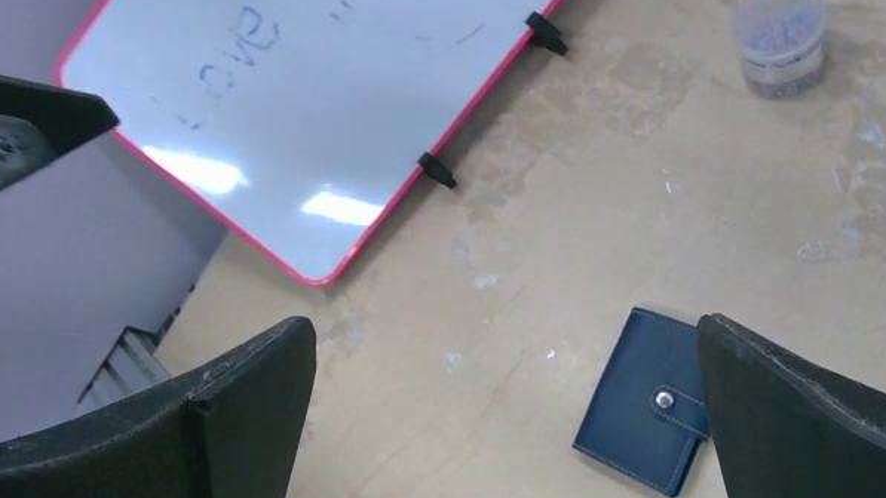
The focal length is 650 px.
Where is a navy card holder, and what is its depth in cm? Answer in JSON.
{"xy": [644, 423], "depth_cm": 41.1}
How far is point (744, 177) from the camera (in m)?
0.454
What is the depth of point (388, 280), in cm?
57.0
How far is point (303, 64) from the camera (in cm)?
54.5
